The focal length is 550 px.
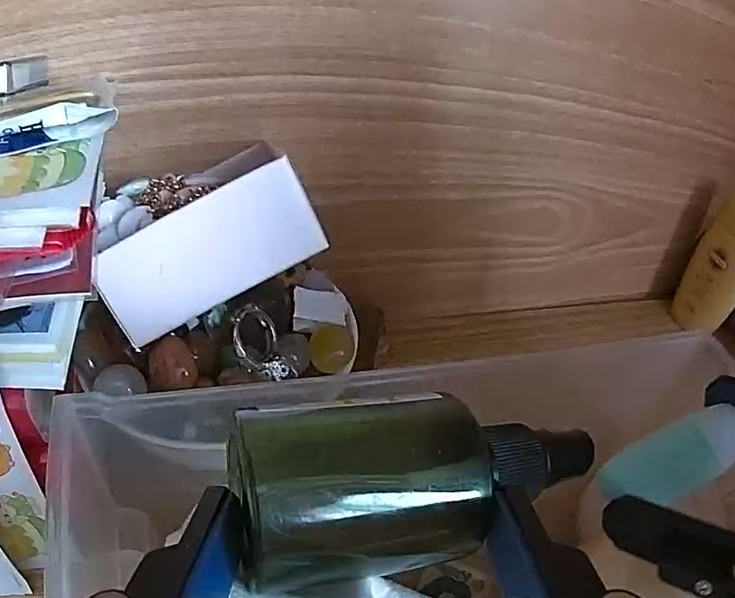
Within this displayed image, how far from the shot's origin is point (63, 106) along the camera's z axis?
12.5cm

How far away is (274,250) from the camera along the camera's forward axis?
0.556ft

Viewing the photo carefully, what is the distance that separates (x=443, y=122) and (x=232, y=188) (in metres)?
0.122

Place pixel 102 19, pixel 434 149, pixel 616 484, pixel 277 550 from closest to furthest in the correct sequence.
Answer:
pixel 277 550 < pixel 616 484 < pixel 102 19 < pixel 434 149

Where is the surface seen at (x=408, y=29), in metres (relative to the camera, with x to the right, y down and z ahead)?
(0.017, -0.112, 0.209)

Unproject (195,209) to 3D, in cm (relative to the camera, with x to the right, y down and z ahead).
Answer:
(-5.1, -2.7, 15.7)

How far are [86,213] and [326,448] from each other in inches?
2.98

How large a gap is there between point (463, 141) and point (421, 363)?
0.114 m

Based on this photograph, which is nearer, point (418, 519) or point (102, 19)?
point (418, 519)

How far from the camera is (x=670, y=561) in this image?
0.113 meters

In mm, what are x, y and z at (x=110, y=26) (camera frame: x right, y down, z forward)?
(-94, -104, 171)

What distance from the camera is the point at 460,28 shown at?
8.43 inches

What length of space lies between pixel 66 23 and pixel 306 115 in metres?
0.106

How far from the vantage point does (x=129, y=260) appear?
0.157m

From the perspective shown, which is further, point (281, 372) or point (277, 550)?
point (281, 372)

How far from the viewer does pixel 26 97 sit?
0.133 meters

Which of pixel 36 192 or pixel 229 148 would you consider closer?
pixel 36 192

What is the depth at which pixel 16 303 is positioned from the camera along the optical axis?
11.6 cm

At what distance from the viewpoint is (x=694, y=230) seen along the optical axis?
0.341 meters

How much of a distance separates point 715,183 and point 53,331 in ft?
1.257

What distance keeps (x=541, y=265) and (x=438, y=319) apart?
0.071 meters

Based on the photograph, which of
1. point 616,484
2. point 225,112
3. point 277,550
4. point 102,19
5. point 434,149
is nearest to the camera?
point 277,550

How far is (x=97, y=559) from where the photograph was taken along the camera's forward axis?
12.3 cm
